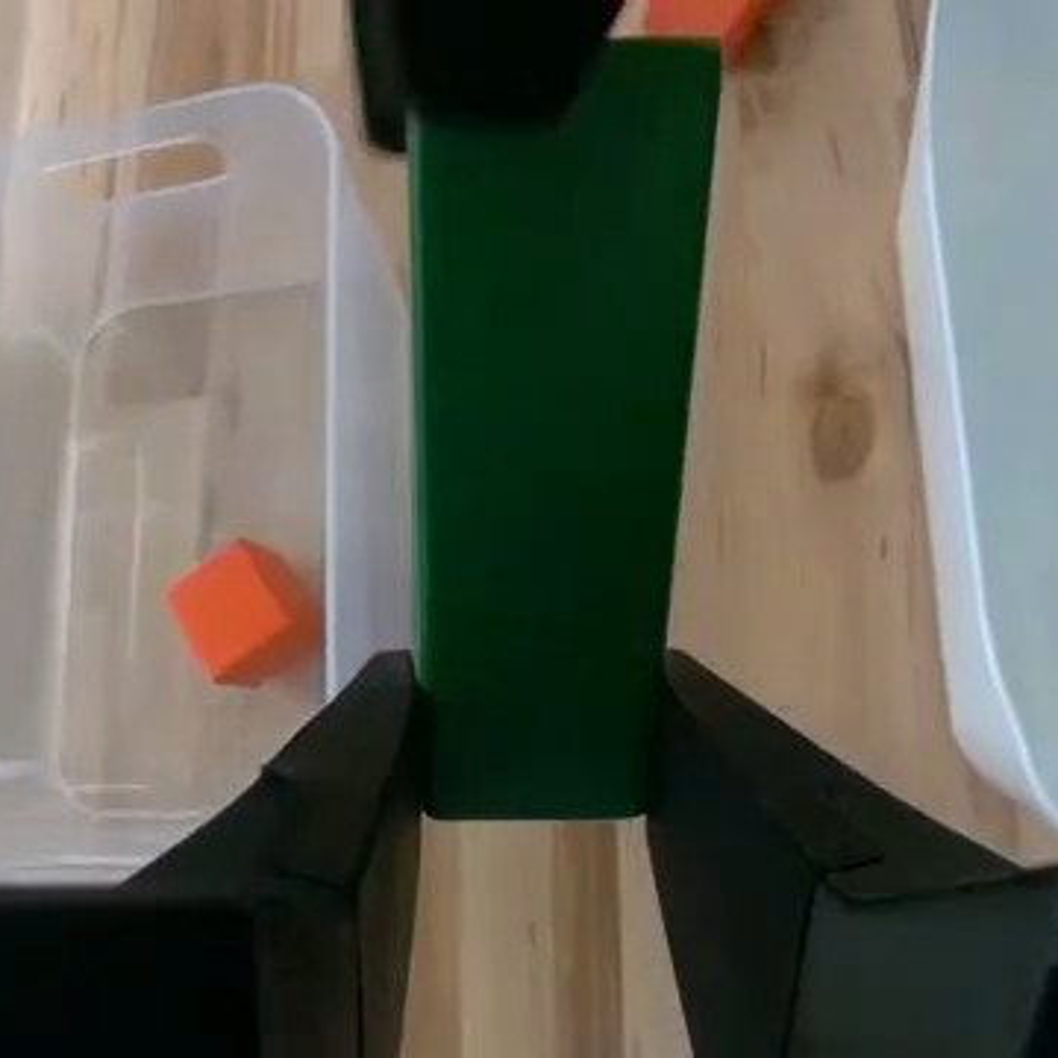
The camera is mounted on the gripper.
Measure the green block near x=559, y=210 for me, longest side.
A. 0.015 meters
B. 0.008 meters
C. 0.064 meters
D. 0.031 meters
C.
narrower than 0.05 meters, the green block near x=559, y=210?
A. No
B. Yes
B.
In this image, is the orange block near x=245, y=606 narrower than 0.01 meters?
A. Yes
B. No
B.
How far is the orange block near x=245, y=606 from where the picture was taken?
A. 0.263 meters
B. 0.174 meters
A.
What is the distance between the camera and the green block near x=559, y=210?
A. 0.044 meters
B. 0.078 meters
B.
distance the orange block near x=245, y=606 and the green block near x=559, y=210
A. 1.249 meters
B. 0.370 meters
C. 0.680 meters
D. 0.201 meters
D.
